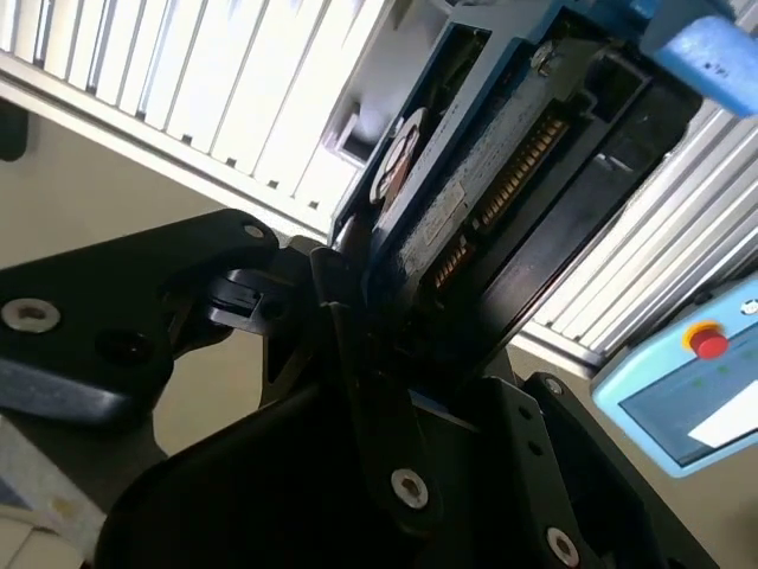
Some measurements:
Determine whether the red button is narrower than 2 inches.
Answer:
yes
